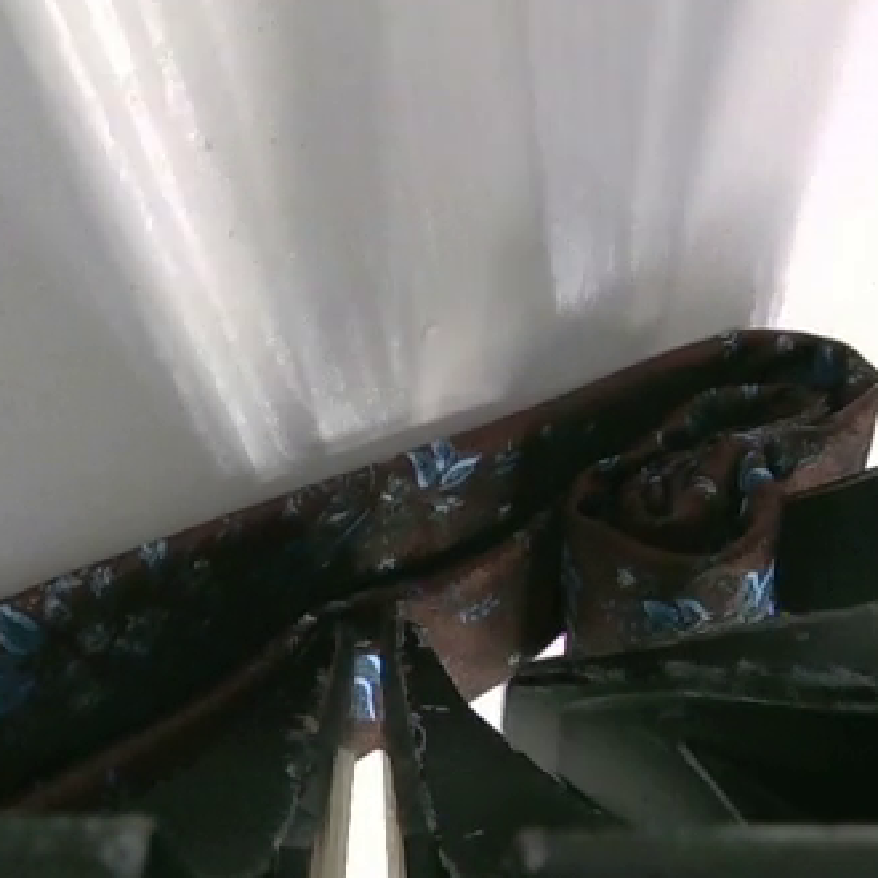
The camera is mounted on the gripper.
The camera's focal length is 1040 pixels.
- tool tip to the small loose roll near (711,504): 6.3cm.
